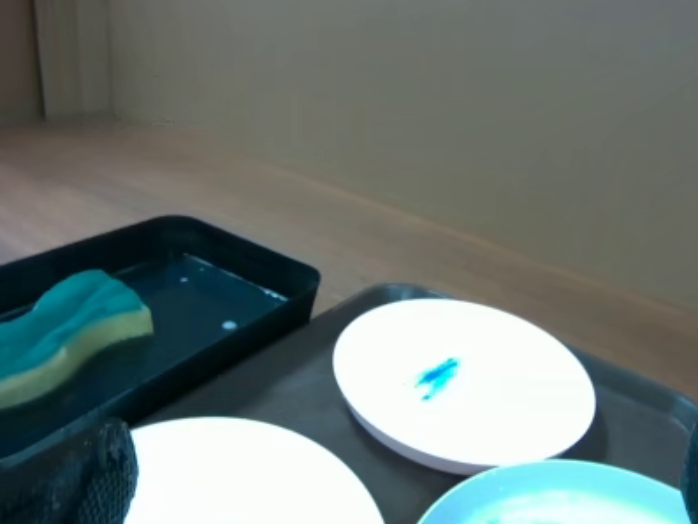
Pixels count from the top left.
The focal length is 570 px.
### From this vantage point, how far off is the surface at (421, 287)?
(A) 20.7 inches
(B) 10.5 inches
(A)

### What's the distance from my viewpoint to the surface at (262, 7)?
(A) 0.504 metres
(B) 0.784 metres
(B)

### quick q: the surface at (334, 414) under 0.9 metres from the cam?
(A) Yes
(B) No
(A)

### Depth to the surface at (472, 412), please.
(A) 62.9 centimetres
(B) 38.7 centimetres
(B)

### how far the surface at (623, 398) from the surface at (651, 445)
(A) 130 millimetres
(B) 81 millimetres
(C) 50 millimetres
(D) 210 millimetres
(C)

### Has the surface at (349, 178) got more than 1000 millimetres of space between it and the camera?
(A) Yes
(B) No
(B)

